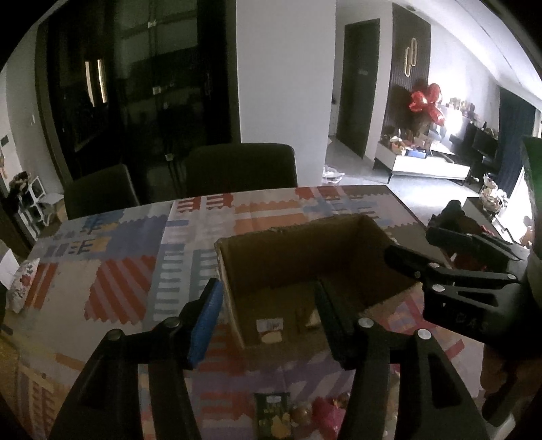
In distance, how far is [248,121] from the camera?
3.803 feet

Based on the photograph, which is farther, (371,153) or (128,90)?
(371,153)

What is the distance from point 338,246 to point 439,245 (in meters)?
0.193

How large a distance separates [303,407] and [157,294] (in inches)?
13.27

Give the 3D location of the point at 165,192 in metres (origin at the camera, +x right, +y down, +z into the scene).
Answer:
(-0.834, -0.310, 1.523)

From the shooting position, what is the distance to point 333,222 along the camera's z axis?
11.79 inches

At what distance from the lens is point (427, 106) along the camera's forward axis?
63.79 inches

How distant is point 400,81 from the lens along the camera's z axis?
1.583 m

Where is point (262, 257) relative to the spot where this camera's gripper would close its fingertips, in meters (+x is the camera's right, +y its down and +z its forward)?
(-0.009, 0.004, 0.170)

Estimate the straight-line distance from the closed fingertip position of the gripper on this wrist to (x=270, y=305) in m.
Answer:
0.235

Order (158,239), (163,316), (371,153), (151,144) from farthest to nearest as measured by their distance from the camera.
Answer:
(371,153), (151,144), (158,239), (163,316)

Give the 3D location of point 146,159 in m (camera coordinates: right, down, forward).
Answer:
(-0.908, -0.525, 1.296)

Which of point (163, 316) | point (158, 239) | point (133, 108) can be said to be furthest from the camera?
point (133, 108)

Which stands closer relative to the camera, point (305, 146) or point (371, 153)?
point (305, 146)

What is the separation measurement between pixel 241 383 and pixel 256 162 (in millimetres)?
603

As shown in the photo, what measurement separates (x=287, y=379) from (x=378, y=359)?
10.96 inches

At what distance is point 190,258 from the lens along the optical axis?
0.435 m

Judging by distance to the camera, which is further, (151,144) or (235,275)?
(151,144)

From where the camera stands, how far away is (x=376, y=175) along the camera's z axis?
228.5 cm

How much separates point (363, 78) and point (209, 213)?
304.1 centimetres

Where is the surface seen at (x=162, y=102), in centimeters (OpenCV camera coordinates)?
(-69.5, -83.6, 104.1)

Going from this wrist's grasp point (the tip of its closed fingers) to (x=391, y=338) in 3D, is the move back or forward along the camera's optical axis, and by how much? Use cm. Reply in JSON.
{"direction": "back", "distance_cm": 6.8}

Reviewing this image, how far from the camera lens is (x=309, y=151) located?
1.380m

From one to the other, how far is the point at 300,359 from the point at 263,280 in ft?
0.481

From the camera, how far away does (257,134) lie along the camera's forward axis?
4.054 ft

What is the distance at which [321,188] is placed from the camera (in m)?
0.640

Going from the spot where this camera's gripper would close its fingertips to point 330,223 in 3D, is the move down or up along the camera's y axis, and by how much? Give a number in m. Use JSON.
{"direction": "up", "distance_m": 0.045}
